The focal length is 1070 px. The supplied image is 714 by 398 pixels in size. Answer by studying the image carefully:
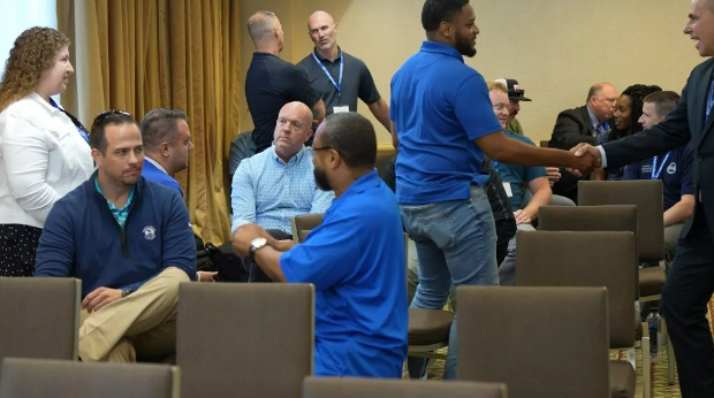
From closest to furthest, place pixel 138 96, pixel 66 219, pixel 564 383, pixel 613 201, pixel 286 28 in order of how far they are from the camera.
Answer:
pixel 564 383 < pixel 66 219 < pixel 613 201 < pixel 138 96 < pixel 286 28

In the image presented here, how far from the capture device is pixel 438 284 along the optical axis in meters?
4.39

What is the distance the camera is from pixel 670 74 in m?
8.63

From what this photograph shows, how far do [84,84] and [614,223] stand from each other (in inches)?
130

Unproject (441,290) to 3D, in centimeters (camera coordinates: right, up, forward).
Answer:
(35, -38, 441)

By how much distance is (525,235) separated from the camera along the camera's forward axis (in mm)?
3834

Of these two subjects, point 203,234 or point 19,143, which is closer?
point 19,143

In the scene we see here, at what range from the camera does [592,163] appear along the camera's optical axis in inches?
184

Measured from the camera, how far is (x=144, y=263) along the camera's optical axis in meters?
3.61

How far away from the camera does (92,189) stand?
11.8 ft

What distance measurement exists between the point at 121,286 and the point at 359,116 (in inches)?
42.6

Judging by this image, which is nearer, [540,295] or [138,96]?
[540,295]

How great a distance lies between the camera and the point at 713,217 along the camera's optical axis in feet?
12.7

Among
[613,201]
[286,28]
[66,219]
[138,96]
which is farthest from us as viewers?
[286,28]

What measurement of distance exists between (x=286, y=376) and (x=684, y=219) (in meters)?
3.63

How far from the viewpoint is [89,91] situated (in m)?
6.29

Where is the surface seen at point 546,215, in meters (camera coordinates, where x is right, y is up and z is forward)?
(0.82, -0.07, 4.60)

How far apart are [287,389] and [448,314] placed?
1.49 metres

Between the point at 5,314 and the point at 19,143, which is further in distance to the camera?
the point at 19,143

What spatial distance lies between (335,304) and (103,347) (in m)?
0.80

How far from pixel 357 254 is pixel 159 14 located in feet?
15.5

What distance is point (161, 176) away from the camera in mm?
4324

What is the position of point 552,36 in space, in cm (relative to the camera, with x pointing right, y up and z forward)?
(161, 135, 881)
